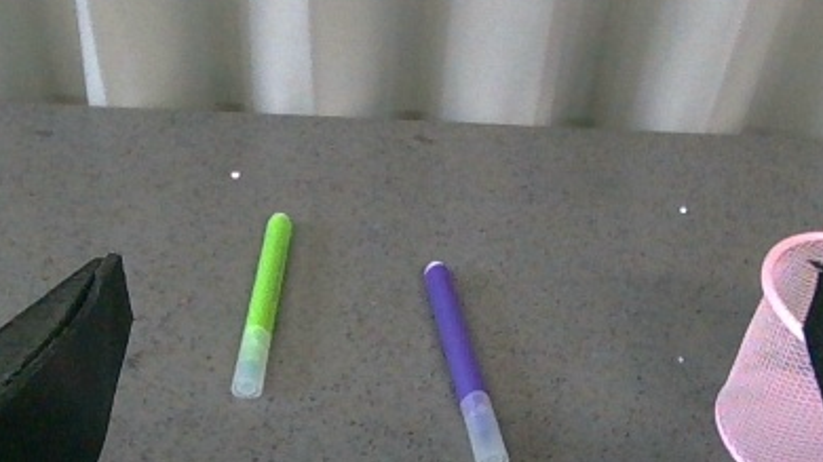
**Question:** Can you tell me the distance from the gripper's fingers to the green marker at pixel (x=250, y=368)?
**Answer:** Distance is 0.36 meters.

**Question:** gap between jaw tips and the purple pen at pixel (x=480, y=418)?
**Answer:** 0.34 meters.

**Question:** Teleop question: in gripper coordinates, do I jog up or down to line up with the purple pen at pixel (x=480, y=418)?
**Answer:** Shift down.

